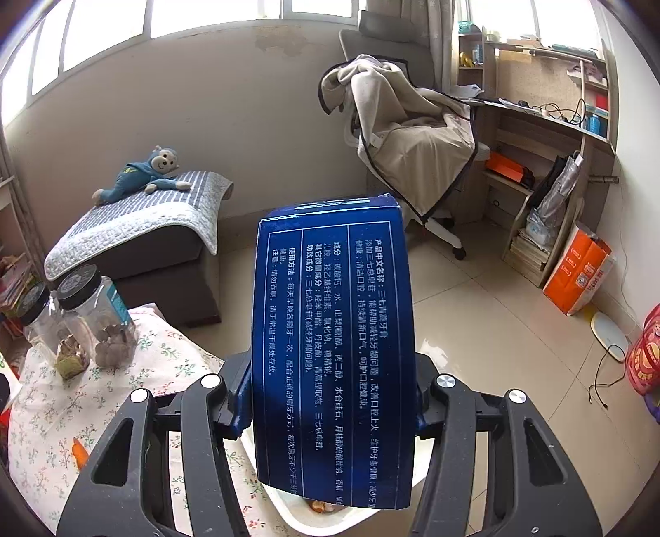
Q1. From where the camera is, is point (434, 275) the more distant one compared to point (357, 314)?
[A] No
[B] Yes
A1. [B]

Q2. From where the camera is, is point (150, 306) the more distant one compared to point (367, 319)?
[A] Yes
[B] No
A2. [A]

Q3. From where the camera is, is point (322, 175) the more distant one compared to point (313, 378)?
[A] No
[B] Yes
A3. [B]

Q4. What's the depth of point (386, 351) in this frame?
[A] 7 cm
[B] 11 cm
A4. [A]

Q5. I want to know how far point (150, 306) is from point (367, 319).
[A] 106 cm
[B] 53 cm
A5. [B]

